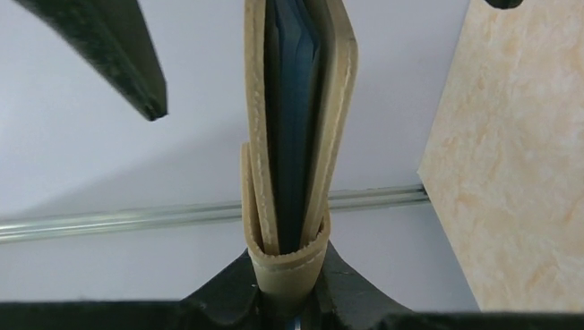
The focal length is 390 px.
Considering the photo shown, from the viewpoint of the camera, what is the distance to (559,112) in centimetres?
39.2

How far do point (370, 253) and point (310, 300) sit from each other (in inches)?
25.71

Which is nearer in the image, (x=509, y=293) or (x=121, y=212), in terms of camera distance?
(x=509, y=293)

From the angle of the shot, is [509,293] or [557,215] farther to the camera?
[509,293]

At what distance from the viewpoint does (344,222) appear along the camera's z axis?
0.77 meters

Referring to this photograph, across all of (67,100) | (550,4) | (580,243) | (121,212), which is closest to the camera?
(580,243)

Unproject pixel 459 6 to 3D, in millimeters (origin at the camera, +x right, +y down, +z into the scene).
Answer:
(237, -224, 556)

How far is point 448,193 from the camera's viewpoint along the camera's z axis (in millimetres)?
650

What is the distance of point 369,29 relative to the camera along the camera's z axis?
0.57m

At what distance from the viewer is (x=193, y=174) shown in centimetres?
72.9

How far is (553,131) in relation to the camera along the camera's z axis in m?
0.40

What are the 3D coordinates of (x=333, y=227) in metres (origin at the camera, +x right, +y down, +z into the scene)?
(0.082, 0.124, 0.759)

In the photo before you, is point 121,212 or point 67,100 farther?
point 121,212

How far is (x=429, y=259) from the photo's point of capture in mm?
696

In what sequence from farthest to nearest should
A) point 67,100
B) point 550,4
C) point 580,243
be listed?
point 67,100
point 550,4
point 580,243

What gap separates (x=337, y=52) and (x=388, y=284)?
663 millimetres

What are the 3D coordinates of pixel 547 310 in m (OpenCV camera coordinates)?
(0.287, 0.164, 0.421)

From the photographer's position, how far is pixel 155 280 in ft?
2.29

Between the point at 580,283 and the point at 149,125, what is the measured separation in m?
0.62

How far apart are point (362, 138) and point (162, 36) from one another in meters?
0.37

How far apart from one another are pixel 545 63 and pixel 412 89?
0.25 metres

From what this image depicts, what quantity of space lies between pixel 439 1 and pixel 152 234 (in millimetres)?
649

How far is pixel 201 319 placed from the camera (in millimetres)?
39
